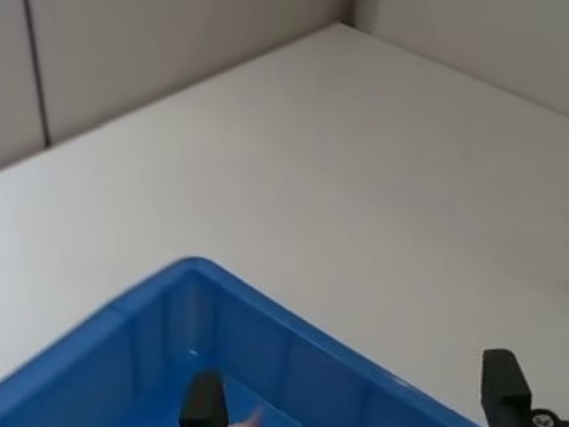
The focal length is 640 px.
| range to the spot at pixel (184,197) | 19.7 inches |
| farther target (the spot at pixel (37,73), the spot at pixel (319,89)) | the spot at pixel (319,89) |
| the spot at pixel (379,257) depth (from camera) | 18.5 inches |
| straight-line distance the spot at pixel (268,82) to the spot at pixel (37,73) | 9.5 inches |
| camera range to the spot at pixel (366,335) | 16.1 inches |
